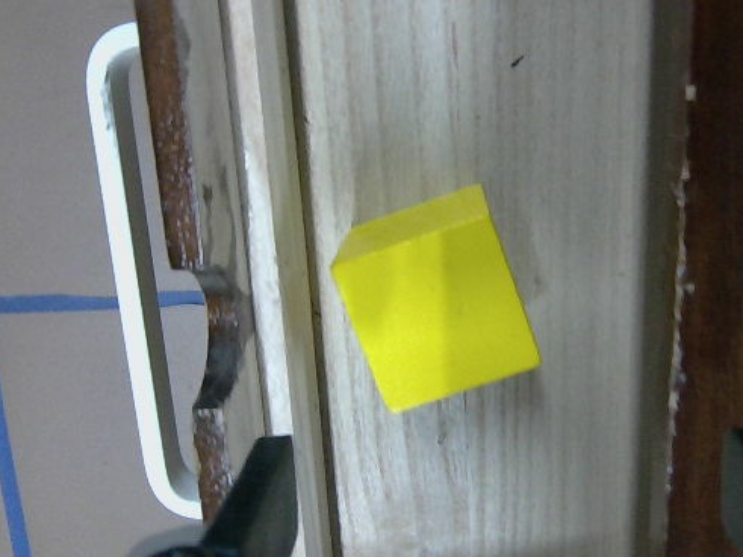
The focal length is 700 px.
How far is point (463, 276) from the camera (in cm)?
20.2
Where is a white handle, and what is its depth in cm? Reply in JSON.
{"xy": [115, 50], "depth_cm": 20.4}
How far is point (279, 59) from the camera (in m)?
0.222
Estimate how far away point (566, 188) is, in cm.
24.8
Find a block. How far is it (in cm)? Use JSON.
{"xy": [421, 273], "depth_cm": 20.2}
